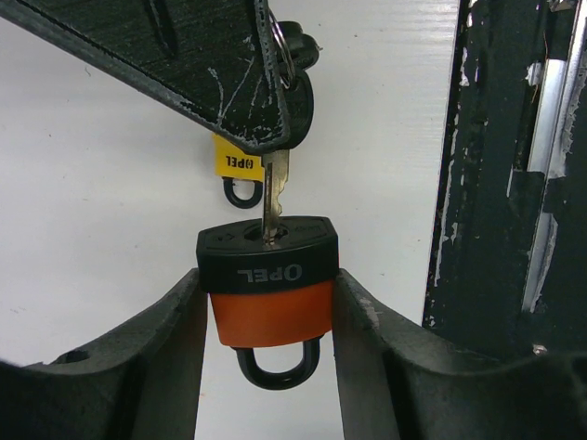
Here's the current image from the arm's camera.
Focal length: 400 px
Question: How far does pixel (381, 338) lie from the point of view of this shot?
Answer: 8.2 centimeters.

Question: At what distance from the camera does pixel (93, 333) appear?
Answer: 43.6 centimeters.

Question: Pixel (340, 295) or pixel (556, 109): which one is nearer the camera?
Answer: Pixel (340, 295).

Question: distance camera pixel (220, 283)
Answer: 12.6 centimeters.

